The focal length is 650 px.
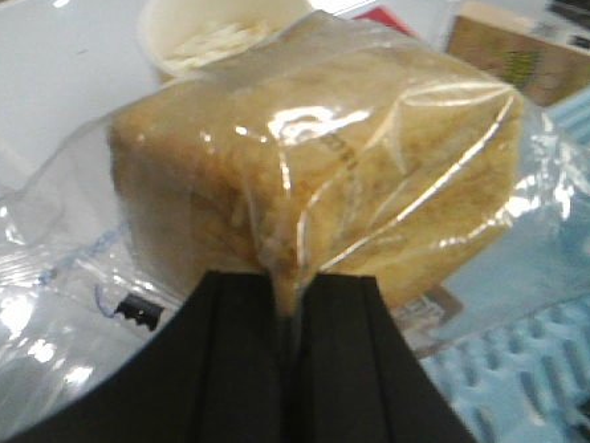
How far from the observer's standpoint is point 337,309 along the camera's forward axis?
0.334 feet

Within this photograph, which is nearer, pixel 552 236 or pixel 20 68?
pixel 552 236

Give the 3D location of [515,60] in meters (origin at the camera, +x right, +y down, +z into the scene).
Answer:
(0.201, -0.147, 0.589)

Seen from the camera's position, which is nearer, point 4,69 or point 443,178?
point 443,178

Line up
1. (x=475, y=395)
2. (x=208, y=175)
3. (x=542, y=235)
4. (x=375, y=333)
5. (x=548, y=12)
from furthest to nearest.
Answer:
(x=548, y=12), (x=475, y=395), (x=542, y=235), (x=208, y=175), (x=375, y=333)

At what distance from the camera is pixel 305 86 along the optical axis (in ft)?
0.43

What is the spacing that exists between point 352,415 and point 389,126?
6.2 centimetres

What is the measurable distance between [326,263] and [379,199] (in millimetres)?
16

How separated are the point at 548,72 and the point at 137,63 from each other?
1.297 feet

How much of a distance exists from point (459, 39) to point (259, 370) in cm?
56.6

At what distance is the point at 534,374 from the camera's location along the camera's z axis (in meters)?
0.48

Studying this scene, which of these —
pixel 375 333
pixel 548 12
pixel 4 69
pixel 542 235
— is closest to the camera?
pixel 375 333

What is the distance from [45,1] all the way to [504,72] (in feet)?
1.59

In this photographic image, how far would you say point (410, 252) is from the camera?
0.13 meters

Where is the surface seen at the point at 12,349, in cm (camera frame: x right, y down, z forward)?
(-20.9, 9.4, 49.2)

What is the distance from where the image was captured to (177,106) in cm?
13.2

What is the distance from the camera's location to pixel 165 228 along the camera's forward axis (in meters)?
0.14

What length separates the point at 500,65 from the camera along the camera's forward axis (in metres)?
0.60

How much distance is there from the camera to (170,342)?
91mm

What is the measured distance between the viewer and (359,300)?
10.5 cm

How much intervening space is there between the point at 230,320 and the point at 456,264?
2.43 inches

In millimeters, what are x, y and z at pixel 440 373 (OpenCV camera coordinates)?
(105, 109, 481)

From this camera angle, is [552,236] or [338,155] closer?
[338,155]
